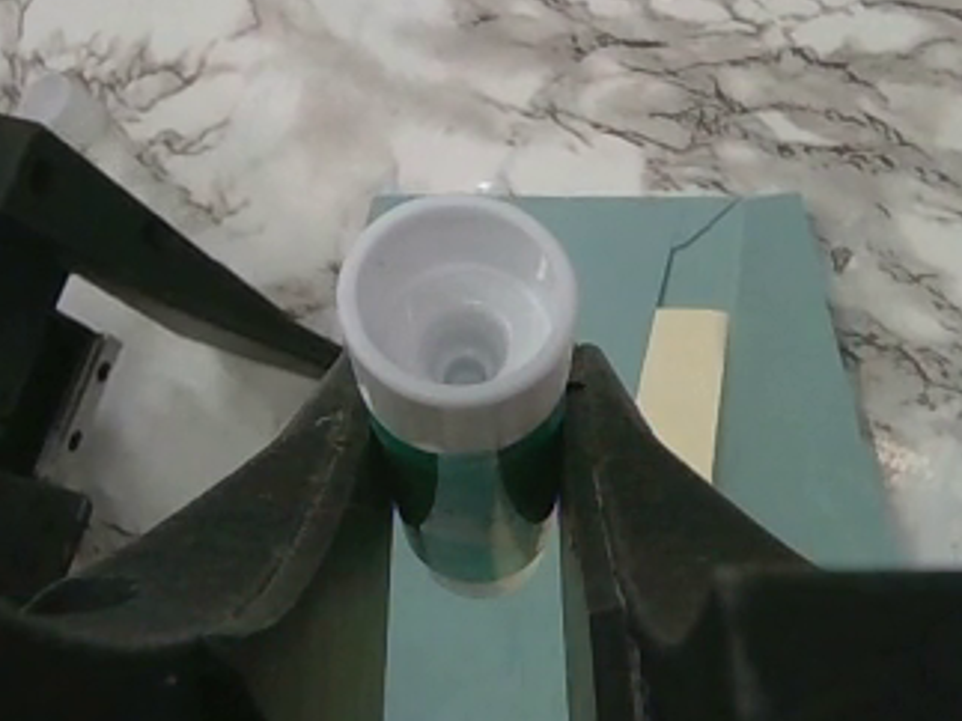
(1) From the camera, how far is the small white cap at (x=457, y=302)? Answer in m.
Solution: The small white cap at (x=457, y=302) sits about 0.11 meters away.
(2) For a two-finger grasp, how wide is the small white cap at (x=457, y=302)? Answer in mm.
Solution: 21 millimeters, roughly.
